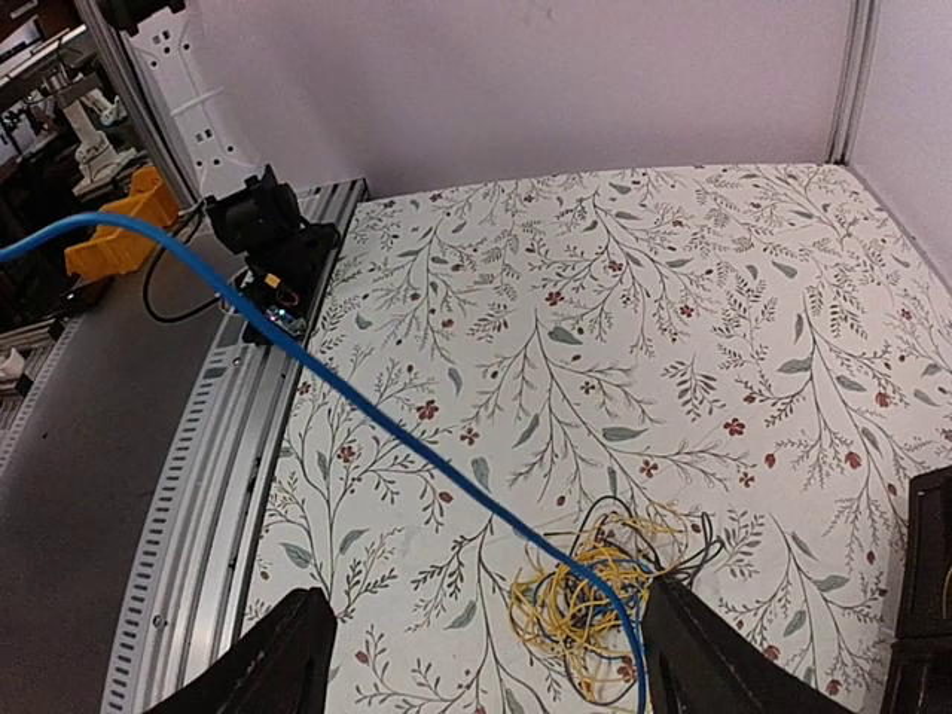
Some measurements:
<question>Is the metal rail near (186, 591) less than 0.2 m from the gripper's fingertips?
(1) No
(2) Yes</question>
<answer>1</answer>
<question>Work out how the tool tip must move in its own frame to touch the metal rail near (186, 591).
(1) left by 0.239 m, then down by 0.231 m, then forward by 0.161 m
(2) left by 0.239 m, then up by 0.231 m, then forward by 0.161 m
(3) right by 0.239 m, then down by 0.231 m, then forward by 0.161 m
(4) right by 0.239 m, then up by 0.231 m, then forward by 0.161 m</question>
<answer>1</answer>
